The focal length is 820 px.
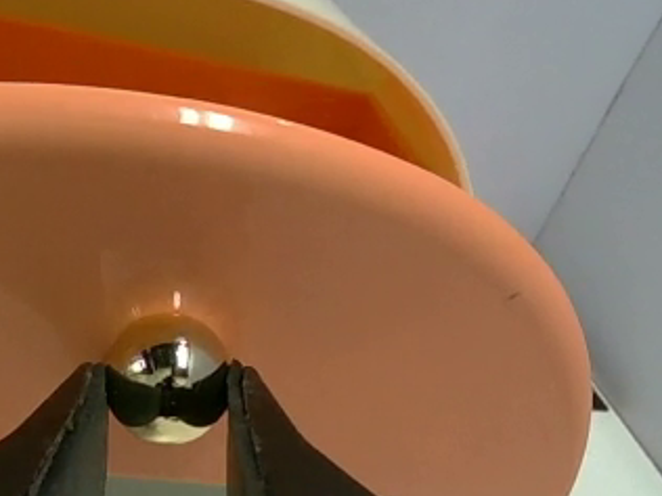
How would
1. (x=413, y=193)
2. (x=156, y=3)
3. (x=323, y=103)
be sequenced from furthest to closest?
(x=323, y=103)
(x=156, y=3)
(x=413, y=193)

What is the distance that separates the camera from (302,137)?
0.136 m

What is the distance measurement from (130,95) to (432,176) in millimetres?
55

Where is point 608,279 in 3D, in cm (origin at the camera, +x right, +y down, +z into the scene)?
(19.1, 2.3, 60.8)

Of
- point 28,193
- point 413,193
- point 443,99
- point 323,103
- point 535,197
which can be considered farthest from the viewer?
point 535,197

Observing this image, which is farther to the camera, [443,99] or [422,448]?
[443,99]

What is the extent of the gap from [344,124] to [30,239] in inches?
4.64

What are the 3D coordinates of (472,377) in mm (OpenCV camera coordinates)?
(27, 26, 168)

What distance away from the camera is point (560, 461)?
18.8 cm

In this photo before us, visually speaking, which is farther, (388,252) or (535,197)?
(535,197)

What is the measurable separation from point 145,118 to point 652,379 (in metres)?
0.501

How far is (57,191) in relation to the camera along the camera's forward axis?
0.411 feet

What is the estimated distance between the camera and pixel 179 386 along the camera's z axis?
0.438 ft

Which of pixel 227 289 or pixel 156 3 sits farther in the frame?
pixel 156 3

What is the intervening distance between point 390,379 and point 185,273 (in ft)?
0.159

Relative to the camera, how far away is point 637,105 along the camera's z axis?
0.608 metres

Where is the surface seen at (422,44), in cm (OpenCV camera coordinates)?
(5.8, -13.3, 56.3)

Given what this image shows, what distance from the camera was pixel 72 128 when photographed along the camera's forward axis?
122 mm

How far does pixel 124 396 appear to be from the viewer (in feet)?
0.442

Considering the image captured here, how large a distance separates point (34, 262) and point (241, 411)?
43mm

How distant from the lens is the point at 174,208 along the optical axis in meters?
0.132

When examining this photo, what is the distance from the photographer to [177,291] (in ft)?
0.458

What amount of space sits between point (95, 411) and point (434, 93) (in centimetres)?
49.3
